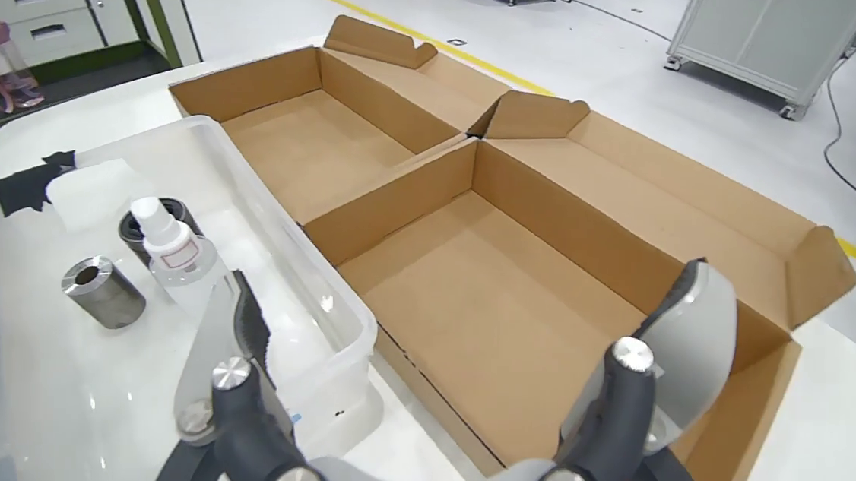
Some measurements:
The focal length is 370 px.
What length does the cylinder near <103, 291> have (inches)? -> 2.5 inches.
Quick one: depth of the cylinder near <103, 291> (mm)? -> 274 millimeters.
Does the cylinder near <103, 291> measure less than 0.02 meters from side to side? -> No.
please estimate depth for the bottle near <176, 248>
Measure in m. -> 0.219 meters.
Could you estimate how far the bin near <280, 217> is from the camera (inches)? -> 10.3 inches.
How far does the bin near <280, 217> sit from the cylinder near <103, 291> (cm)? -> 15.9 centimeters.
